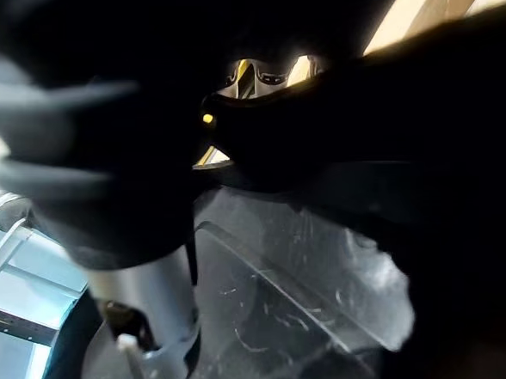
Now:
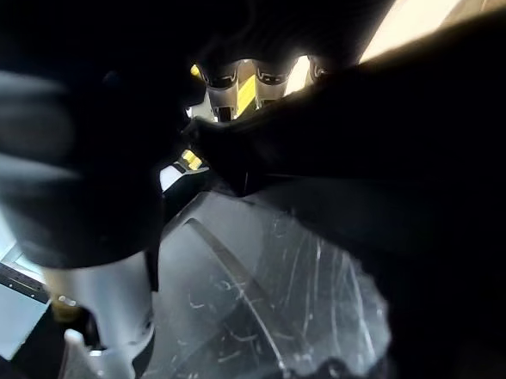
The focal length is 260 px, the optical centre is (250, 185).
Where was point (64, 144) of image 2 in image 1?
on the gripper
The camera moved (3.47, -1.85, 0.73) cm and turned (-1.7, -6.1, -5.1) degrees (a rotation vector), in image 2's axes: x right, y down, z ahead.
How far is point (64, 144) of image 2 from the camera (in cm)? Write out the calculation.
Same point in image 1: it moves with the camera, so can't triangulate
Depth by eye ≈ 4.5 cm
